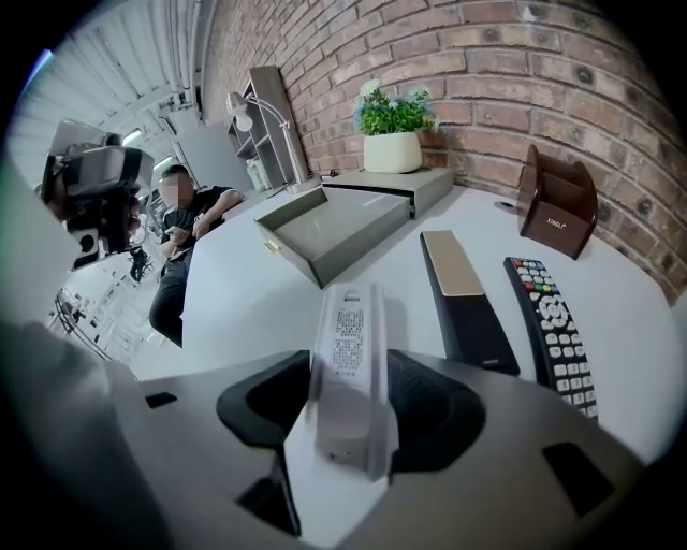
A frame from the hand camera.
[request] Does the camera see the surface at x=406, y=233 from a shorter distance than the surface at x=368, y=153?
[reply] Yes.
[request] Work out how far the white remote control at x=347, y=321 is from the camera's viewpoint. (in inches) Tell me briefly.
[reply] The camera is 4.0 in from the white remote control at x=347, y=321.
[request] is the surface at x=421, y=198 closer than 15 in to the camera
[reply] Yes.
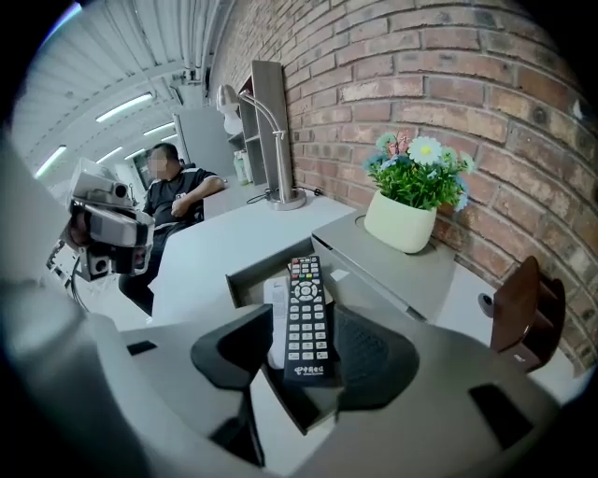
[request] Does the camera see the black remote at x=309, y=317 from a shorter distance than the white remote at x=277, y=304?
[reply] Yes.
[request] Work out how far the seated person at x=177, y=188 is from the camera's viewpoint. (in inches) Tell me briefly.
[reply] The camera is 30.1 in from the seated person at x=177, y=188.
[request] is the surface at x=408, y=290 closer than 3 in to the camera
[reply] No.
